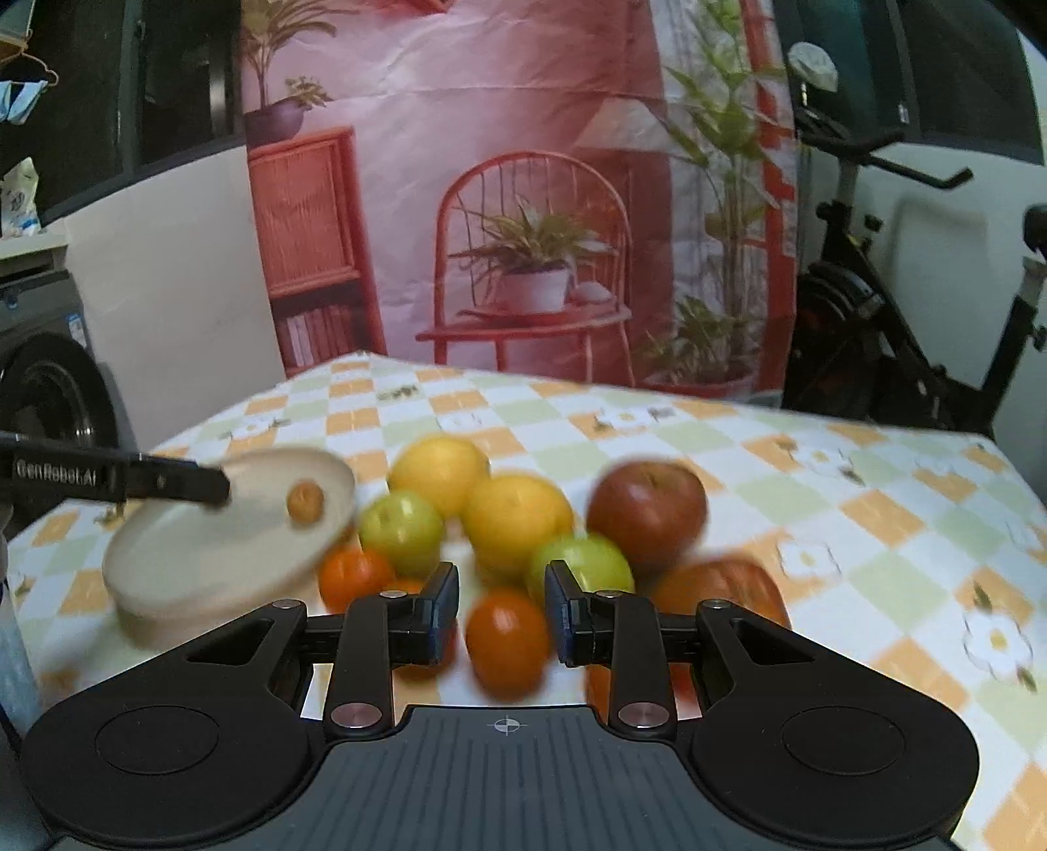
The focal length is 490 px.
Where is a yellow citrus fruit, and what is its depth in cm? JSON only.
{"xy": [514, 512], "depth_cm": 23.6}
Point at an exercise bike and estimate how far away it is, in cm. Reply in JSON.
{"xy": [859, 361], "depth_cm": 98.2}
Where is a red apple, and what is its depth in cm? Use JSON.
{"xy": [652, 506], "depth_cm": 22.5}
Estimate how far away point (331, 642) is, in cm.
8.7
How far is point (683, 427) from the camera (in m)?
0.413
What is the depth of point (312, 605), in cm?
24.9
